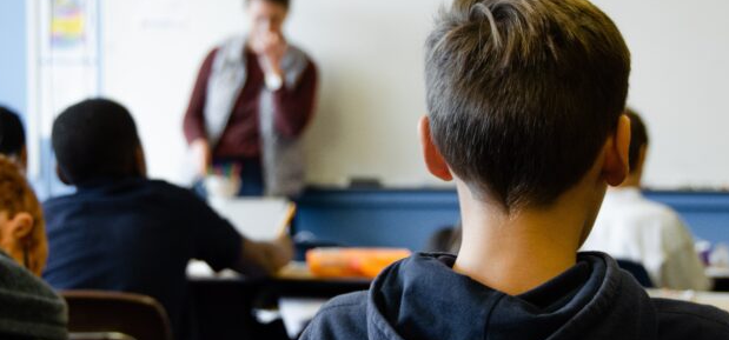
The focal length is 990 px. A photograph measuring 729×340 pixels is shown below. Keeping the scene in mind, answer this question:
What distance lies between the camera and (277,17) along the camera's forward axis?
4722 mm

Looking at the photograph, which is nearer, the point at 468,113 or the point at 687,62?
the point at 468,113

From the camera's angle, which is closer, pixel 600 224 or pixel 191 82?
pixel 600 224

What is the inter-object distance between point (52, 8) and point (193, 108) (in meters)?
1.01

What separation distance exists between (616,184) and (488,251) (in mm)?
133

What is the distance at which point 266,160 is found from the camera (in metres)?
4.96

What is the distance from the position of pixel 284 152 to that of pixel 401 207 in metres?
0.65

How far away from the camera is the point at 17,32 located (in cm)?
529

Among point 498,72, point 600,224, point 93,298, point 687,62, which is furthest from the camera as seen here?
point 687,62

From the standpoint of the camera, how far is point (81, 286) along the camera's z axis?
2.24 metres

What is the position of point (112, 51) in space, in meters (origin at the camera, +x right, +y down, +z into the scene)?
(-1.33, -0.63, 5.24)

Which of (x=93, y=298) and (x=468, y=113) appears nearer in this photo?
(x=468, y=113)

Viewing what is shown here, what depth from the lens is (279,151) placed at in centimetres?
494

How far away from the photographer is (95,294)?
1.95m

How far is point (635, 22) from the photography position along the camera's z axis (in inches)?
189

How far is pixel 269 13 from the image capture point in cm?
469

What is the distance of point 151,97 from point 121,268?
311cm

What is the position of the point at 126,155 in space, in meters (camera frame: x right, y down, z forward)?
(-0.56, -0.03, 2.32)

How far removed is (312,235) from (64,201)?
2.88 meters

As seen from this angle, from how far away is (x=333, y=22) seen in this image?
16.7 feet

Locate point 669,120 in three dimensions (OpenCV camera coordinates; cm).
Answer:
(147, -24, 479)

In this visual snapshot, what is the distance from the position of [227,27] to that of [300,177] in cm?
89

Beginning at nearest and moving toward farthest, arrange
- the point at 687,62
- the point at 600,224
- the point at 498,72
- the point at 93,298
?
the point at 498,72 → the point at 93,298 → the point at 600,224 → the point at 687,62
